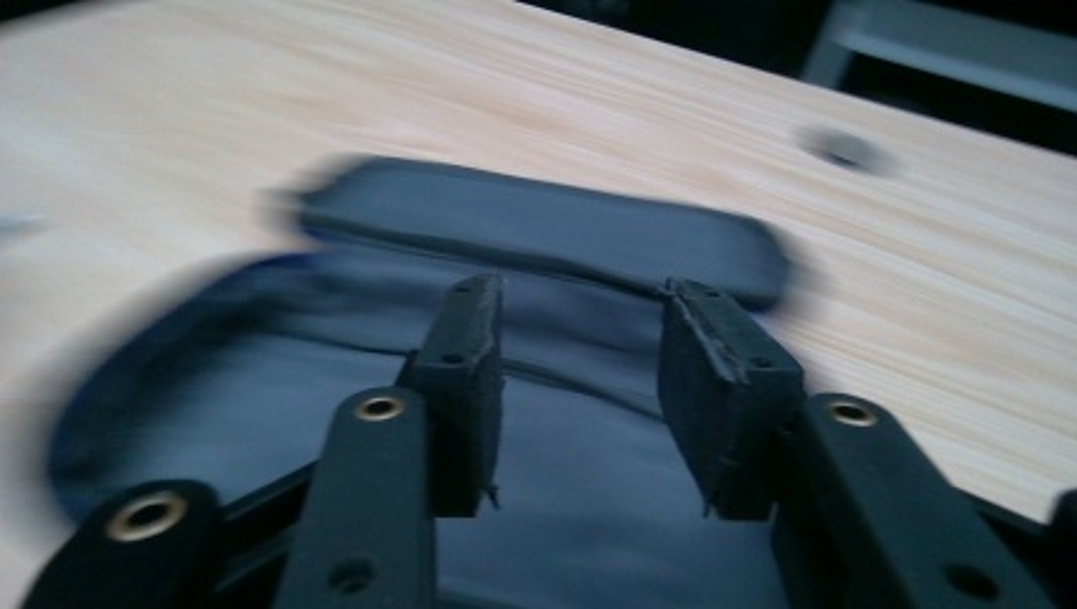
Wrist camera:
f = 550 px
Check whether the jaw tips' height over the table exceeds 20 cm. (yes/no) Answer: no
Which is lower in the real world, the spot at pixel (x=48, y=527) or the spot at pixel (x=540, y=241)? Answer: the spot at pixel (x=48, y=527)
